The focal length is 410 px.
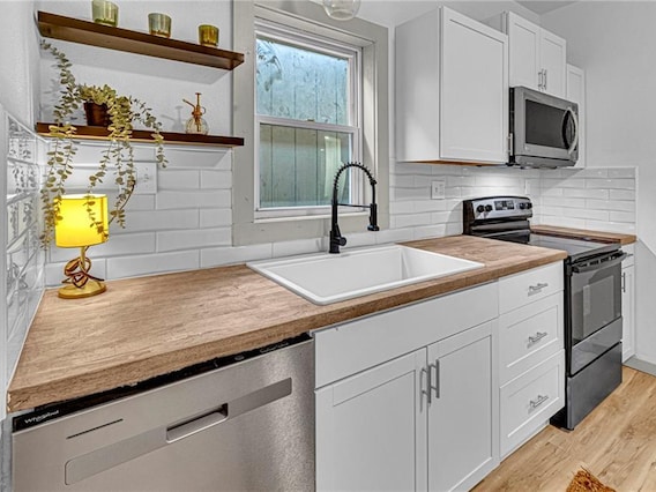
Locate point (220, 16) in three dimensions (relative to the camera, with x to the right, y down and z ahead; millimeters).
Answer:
(-426, -906, 1607)

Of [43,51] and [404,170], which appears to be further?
[404,170]

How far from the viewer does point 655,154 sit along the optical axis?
2602 mm

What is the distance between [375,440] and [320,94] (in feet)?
5.35

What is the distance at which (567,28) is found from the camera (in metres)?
3.00

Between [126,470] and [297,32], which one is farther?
[297,32]

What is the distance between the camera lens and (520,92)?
7.31 feet

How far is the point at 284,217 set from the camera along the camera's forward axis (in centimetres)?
192

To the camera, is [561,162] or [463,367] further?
[561,162]

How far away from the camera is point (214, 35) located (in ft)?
4.85

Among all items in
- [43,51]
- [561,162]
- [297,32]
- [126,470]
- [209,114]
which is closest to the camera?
[126,470]

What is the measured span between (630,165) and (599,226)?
1.49ft

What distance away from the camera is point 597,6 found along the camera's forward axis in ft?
9.23

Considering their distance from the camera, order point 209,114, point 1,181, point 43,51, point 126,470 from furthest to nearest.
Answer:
point 209,114 > point 43,51 > point 126,470 > point 1,181

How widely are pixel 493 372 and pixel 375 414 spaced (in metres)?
0.66

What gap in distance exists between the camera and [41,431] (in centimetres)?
73

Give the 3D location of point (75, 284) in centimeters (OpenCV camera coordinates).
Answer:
(-78, 12, 126)

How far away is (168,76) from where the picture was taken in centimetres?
152

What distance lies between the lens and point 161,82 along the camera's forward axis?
1.51m

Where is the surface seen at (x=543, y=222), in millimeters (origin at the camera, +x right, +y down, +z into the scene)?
(1741, -192, 3246)

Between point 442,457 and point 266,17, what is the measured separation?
193 cm

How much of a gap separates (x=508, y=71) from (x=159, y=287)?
212 centimetres

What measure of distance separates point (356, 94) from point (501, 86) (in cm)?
80
